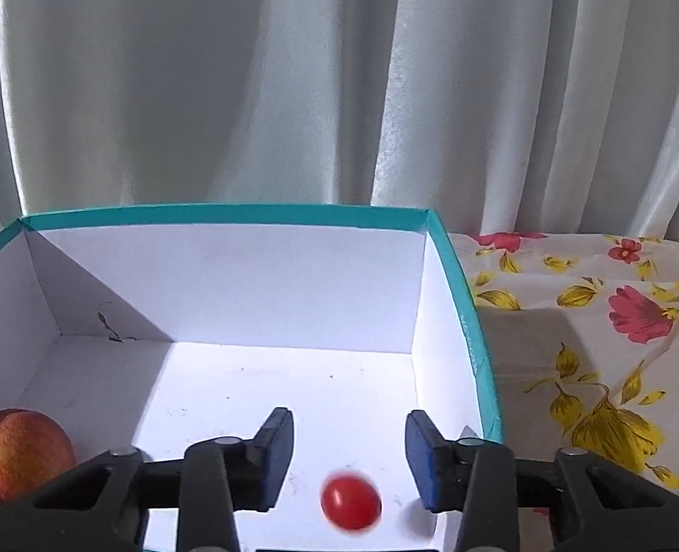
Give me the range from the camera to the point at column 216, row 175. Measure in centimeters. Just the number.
42

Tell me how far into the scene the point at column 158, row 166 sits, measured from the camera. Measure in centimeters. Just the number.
40

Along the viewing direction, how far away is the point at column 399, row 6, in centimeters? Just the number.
35

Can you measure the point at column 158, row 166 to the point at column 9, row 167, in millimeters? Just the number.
155

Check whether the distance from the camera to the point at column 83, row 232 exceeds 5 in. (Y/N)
Y.

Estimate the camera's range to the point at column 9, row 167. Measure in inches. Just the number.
14

